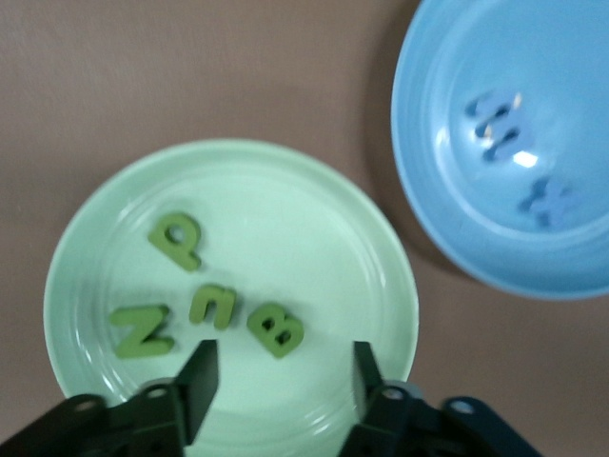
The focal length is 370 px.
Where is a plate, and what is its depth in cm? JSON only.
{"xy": [285, 210], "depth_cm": 20.5}
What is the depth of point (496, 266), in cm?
20.1
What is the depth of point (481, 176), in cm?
20.6
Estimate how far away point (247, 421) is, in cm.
23.1
